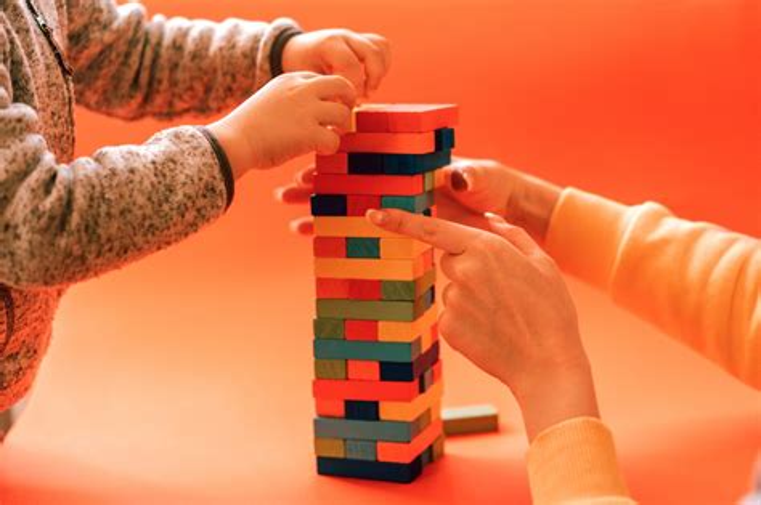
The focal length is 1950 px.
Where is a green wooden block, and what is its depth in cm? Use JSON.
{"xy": [371, 428], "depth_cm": 137.2}
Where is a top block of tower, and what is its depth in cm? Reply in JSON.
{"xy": [405, 117], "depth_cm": 133.8}
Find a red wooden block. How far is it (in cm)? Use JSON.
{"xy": [370, 185], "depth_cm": 134.6}
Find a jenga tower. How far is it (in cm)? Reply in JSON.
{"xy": [379, 297], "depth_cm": 135.3}
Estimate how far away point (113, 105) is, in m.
1.624
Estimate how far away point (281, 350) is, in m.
1.720
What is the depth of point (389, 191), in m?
1.343
